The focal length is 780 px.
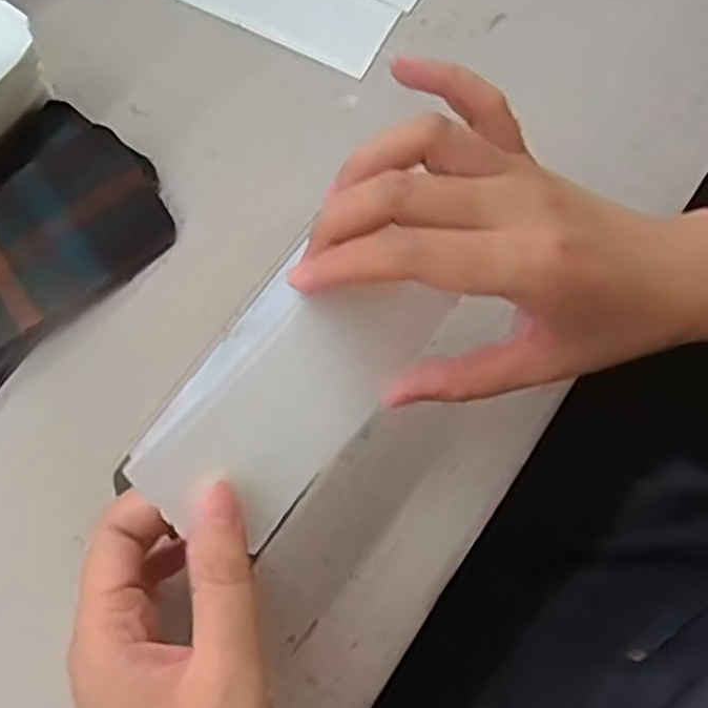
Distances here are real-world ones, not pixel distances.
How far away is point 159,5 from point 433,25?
15.1 cm

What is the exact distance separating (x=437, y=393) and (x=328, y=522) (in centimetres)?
8.2

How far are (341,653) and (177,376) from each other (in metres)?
0.14

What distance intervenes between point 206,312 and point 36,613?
147 mm

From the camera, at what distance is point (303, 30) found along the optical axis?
0.41m

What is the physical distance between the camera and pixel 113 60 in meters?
0.40

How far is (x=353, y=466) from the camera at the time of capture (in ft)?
1.13

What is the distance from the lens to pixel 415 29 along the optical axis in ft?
1.37

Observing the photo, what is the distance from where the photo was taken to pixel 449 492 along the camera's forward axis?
0.34 metres

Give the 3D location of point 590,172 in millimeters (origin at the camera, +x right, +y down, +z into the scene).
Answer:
(119, -93, 400)

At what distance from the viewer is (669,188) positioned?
0.40 metres

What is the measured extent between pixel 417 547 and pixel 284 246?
15.0 centimetres

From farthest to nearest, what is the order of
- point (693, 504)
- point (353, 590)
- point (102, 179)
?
point (693, 504) → point (102, 179) → point (353, 590)

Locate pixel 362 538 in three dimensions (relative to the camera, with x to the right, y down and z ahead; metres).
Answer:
(0.003, 0.076, 0.337)

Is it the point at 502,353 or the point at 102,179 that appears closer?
the point at 502,353

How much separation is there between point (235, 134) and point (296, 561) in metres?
0.21

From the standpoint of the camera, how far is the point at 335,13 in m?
0.41

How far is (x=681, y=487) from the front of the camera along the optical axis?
501 mm

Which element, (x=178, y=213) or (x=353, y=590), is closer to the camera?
(x=353, y=590)

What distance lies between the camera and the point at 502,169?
0.28 metres

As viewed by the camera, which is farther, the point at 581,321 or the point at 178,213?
the point at 178,213

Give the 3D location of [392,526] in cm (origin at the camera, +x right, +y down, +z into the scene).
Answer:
(1.5, 7.2, 33.9)

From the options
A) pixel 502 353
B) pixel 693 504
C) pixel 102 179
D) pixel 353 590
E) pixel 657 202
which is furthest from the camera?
pixel 693 504
